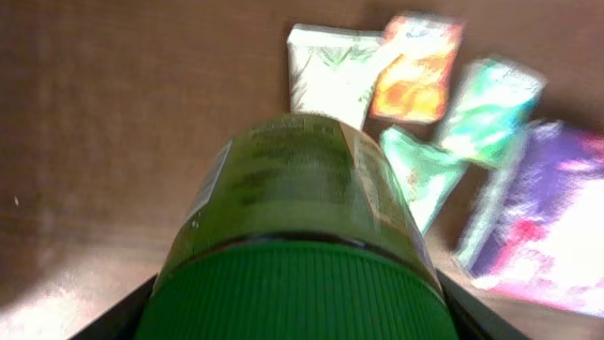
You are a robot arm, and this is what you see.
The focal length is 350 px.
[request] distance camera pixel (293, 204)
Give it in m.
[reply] 0.070m
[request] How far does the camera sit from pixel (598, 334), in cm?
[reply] 33.7cm
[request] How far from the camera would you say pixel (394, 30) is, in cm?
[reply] 26.4cm
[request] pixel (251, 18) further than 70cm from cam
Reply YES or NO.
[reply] NO
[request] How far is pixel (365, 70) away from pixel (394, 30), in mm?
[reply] 36mm
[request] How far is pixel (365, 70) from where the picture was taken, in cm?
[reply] 26.9cm
